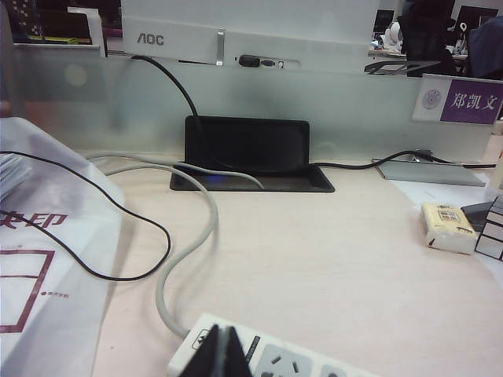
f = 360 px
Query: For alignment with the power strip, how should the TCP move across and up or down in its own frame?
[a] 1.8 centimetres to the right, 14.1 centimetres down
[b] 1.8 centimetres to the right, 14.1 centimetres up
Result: [a]
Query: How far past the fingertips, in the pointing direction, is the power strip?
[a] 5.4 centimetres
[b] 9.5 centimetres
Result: [b]
